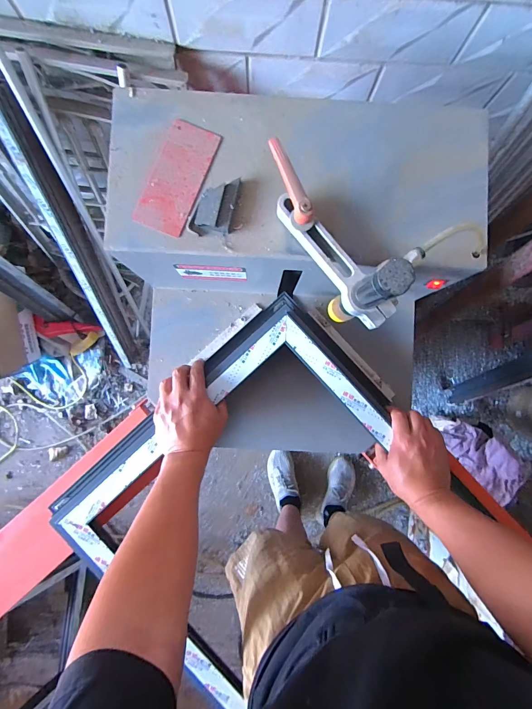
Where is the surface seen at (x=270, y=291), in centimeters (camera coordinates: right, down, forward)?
(0.9, -12.0, 63.0)

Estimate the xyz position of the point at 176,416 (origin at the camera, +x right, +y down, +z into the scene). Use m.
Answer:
(-0.142, 0.098, 0.521)

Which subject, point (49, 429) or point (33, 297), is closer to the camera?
point (33, 297)

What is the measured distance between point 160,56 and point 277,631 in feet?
3.472

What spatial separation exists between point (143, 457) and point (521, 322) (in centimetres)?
148.7

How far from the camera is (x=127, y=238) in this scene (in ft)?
1.399

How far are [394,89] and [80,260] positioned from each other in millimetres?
898

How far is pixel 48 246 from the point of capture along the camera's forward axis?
46.18 inches

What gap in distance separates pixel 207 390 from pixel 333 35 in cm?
67.9

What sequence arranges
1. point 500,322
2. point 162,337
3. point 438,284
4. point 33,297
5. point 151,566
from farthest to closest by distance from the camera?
point 500,322 > point 33,297 > point 162,337 > point 438,284 > point 151,566

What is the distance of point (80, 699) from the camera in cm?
23.7

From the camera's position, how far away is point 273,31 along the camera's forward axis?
0.601 metres

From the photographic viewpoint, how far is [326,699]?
25.3 centimetres

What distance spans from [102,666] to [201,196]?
0.473 m

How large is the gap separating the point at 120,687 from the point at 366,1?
91.9 centimetres

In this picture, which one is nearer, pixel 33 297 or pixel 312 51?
pixel 312 51

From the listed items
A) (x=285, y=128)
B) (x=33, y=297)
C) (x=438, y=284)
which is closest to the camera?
(x=285, y=128)

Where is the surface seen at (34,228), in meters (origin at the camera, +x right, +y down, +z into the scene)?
(-0.763, -0.416, 1.089)

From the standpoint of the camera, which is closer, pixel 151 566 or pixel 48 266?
pixel 151 566

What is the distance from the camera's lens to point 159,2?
1.849 ft

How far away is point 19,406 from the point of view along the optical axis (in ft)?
4.591

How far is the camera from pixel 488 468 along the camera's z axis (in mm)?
1094

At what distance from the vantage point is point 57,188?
80.0 centimetres
